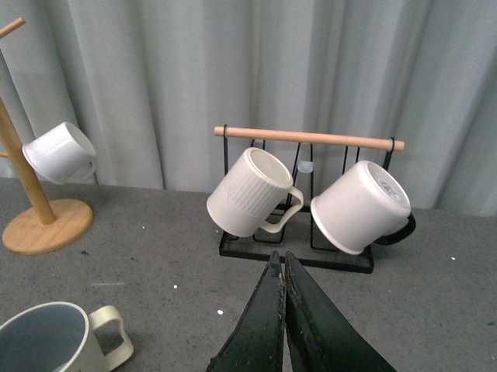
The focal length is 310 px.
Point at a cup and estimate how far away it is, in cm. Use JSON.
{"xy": [249, 193], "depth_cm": 38.0}
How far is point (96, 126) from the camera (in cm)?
56.1
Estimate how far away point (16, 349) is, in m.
0.269
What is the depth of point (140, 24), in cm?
46.1
